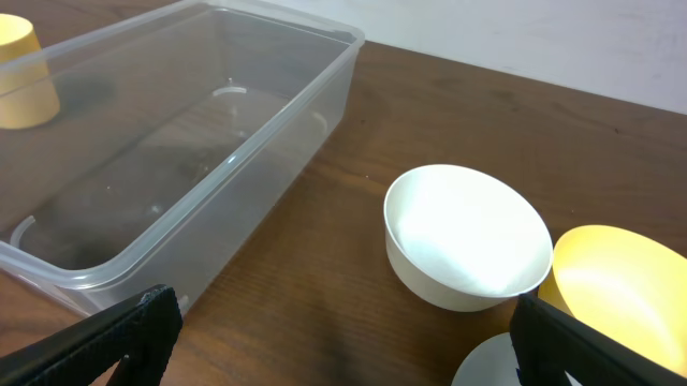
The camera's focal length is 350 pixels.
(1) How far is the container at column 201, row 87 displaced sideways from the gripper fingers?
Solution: 0.156 meters left, approximately.
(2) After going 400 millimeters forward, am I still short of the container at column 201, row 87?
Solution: No
